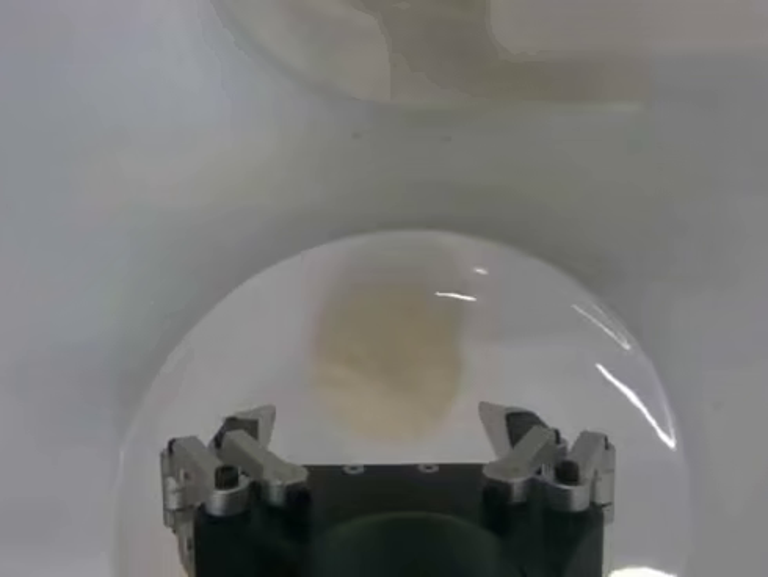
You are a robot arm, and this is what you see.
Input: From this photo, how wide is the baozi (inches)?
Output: Roughly 3.2 inches
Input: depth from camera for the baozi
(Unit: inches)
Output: Roughly 11.3 inches
